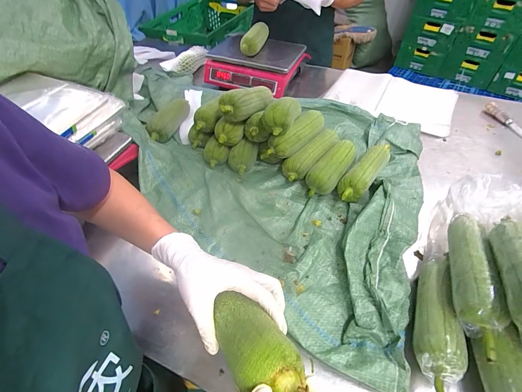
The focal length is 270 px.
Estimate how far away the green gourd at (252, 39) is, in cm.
92.2
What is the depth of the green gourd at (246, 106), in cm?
63.4
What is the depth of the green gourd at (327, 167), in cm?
65.0
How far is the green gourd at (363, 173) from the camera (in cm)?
64.2
